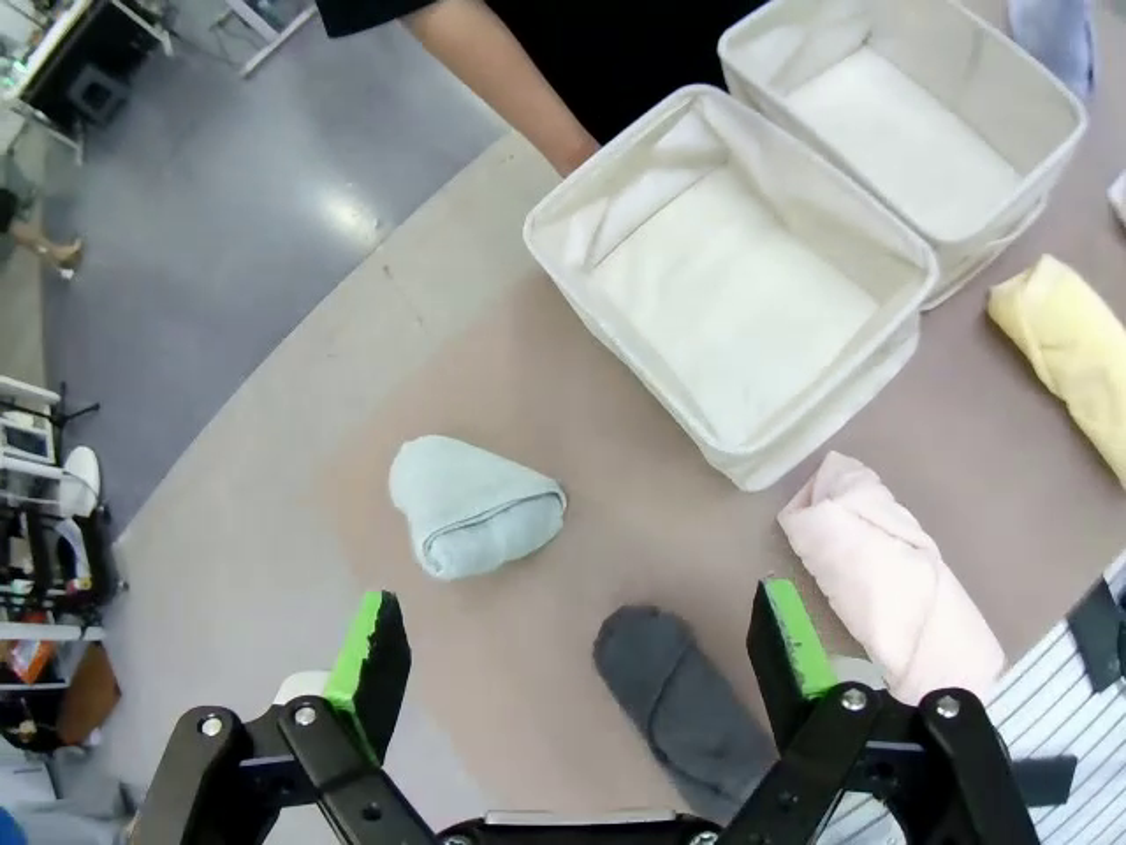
To pick up the teal cone, how wide is it across? I need it in millimetres.
Answer: ~123 millimetres
distance camera the teal cone
I need it in millimetres.
Answer: ~502 millimetres
